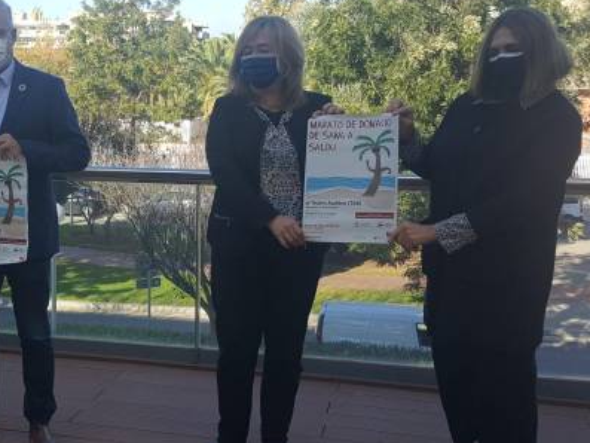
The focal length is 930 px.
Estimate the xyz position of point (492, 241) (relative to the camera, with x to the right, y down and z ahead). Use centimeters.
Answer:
(62, 6, 306)

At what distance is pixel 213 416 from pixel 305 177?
1289mm

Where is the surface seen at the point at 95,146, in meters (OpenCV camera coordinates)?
(-7.39, -2.81, 33.88)

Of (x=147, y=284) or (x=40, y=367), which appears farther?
(x=147, y=284)

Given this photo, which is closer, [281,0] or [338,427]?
[338,427]

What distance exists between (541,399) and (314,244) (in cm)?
170

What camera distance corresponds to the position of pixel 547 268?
3150 millimetres

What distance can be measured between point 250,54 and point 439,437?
1768mm

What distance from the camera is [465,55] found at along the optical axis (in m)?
19.8

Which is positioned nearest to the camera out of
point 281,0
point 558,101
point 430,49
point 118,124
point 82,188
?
point 558,101

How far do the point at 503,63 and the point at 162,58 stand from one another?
33.4 meters

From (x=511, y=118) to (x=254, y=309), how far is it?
42.1 inches

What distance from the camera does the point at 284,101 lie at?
329 cm

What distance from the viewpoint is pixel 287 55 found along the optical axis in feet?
10.5

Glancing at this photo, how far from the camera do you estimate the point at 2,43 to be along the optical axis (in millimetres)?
3268

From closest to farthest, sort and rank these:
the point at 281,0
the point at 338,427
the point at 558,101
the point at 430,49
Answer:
the point at 558,101 → the point at 338,427 → the point at 430,49 → the point at 281,0

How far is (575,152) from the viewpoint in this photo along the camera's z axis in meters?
3.03

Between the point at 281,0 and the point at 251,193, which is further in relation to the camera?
the point at 281,0

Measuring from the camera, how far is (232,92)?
10.7 ft

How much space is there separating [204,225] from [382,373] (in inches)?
44.2

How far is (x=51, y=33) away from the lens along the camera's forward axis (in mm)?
48773

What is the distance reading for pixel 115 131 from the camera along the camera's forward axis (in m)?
34.5

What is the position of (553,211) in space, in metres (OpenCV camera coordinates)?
(0.80, -0.03, 3.07)
